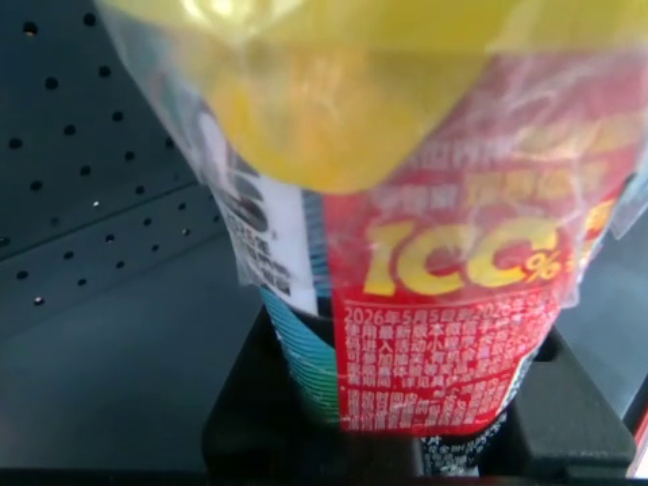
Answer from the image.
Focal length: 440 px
* **point column 34, row 70 camera depth (centimeters):** 21.2
* **camera range gap point column 184, row 203 over point column 170, row 444 (centimeters):** 7.2
* **camera range to point column 621, row 278 (centimeters):** 35.9
* **depth reading for point column 103, row 110 (centimeters):** 24.3
* **distance from point column 34, row 70 to point column 621, row 278 (centimeters):** 42.8
* **point column 154, row 317 → point column 184, row 203 length (centimeters):** 8.0
* **distance from camera to point column 154, row 317 (centimeters):** 29.8
